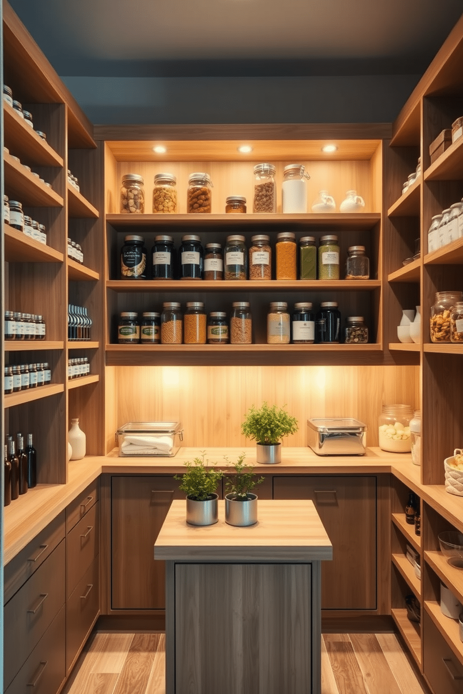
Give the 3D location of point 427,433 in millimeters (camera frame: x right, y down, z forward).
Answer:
(840, 370, 2318)

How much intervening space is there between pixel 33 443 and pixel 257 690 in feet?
4.35

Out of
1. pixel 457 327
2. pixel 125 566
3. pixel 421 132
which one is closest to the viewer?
pixel 457 327

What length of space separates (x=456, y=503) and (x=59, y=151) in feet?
7.14

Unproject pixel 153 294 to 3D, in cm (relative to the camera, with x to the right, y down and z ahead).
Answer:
(-46, -30, 316)

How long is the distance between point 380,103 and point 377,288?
3.77ft

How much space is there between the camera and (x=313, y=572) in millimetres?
1797

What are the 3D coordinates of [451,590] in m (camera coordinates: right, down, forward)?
(0.78, 0.86, 1.92)

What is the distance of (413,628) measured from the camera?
8.41 feet

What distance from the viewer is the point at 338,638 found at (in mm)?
2705

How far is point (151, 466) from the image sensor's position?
8.88 ft

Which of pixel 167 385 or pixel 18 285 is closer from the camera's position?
pixel 18 285

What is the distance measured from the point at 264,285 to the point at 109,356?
36.7 inches

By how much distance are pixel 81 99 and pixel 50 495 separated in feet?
7.72

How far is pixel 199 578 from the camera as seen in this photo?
5.90 ft

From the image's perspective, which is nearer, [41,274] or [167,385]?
[41,274]

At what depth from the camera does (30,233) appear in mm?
2082

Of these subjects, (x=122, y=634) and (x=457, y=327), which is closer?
(x=457, y=327)

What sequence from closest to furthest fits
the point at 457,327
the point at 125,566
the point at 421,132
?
the point at 457,327 → the point at 421,132 → the point at 125,566

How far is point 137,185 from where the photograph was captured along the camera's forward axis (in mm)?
2963

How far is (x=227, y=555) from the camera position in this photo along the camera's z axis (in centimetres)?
173

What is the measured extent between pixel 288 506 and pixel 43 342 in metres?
1.17

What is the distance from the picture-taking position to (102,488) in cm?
274
